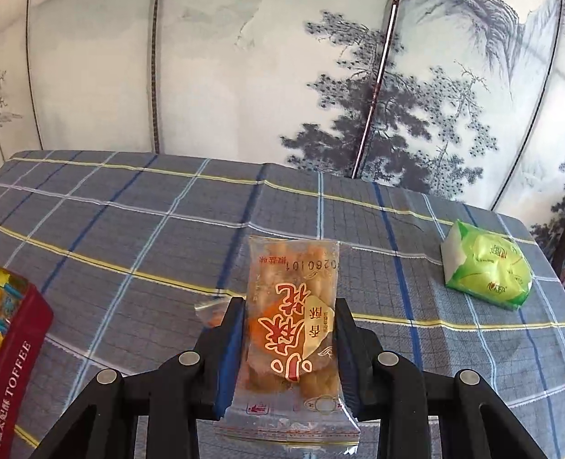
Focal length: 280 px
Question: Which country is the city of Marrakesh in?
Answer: Marrakesh is in Morocco.

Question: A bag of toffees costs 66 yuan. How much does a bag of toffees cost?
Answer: 66 yuan.

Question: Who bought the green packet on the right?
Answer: I can't tell from the photo.

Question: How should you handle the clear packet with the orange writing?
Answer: Grip it gently by its sides so the pieces inside aren't crushed.

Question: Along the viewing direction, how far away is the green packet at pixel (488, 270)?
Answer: 28.1 centimeters

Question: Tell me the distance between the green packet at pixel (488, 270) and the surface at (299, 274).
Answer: 30.0 centimeters

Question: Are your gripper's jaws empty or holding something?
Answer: Holding a packet.

